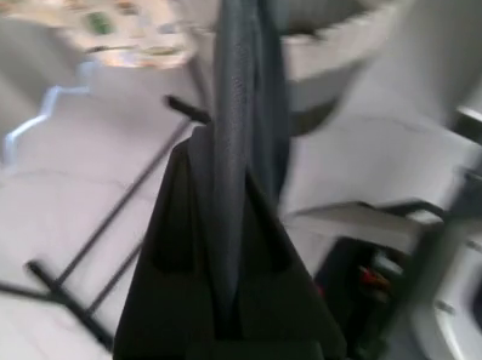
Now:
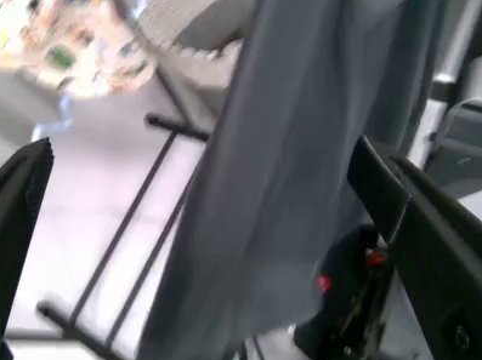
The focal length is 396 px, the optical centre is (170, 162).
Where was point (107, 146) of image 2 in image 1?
[121, 119]
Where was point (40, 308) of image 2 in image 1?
[31, 266]
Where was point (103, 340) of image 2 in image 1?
[87, 307]
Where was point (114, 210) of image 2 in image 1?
[119, 183]
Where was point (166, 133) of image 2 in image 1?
[183, 118]
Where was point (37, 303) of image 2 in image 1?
[28, 260]
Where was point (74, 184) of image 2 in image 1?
[82, 151]
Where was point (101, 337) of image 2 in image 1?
[85, 304]
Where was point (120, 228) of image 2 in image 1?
[122, 201]
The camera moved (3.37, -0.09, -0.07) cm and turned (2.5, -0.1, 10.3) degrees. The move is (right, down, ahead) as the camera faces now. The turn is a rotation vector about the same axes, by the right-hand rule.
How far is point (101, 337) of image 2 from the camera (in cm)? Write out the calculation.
In image 1: (85, 304)
Lens distortion: small
Without the rotation = (85, 304) rotated by (-2.5, 0.1, -10.3) degrees = (113, 337)
Disparity in x = 113 - 101 = 12 px
Pixels from centre = 113 - 170 = -57 px
Depth = (focal length · move right - pixels from centre · move ahead) / disparity = (396 · 3.37 - (-57) · (-0.07)) / 12 = (1334.52 - 3.99) / 12 = 1330.53 / 12 = 110.9 cm
